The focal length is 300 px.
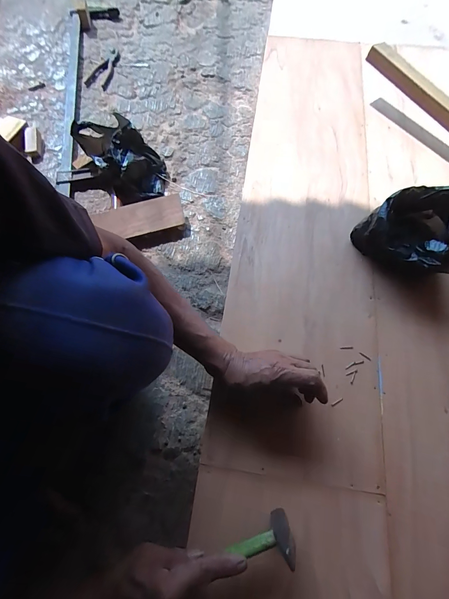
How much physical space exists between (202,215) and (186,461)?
1.728 feet

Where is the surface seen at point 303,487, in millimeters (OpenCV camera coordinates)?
(107, 254, 401)

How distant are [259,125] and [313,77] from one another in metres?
0.279

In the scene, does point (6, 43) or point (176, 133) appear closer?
point (176, 133)

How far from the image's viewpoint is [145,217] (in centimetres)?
66.4

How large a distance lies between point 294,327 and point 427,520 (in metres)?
0.306

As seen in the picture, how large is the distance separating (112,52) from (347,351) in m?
1.164

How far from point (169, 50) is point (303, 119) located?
627 mm

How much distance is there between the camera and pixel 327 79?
0.770 meters

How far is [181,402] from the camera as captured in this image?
552 millimetres

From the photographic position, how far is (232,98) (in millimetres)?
902

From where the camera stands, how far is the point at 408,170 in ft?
2.098

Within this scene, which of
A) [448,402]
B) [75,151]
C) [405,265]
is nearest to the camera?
[448,402]

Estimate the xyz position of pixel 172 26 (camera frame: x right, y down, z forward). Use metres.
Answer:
(-0.182, -0.953, 1.033)

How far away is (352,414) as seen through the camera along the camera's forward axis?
0.442 m

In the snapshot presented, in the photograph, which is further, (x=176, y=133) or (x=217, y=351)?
(x=176, y=133)

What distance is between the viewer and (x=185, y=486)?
1.633ft

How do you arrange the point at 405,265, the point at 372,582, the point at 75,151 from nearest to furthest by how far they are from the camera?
the point at 372,582
the point at 405,265
the point at 75,151

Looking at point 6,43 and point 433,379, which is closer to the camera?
point 433,379

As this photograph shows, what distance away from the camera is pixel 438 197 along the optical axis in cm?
47.6

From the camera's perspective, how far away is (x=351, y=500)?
397 mm

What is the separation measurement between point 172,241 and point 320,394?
0.469 m

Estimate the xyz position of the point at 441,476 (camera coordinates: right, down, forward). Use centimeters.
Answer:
(30.3, 24.6, 41.2)
